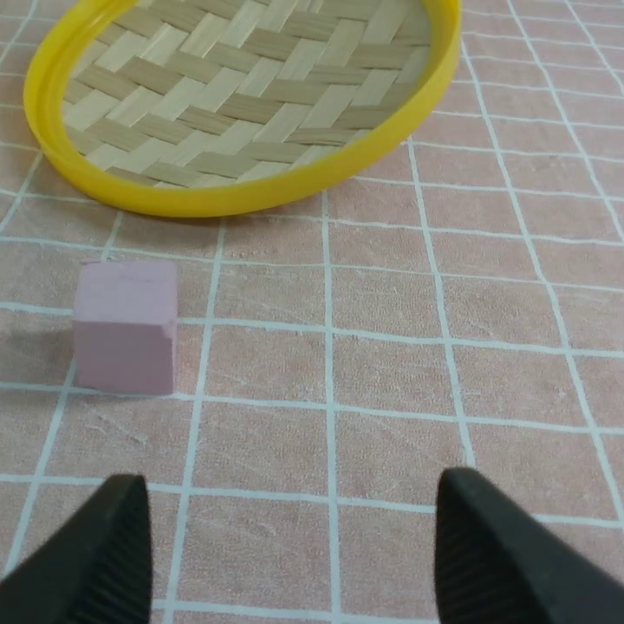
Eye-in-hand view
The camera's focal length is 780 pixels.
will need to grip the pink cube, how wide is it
It measures about 3.5 cm.

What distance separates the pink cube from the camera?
Looks like 27.2 cm.

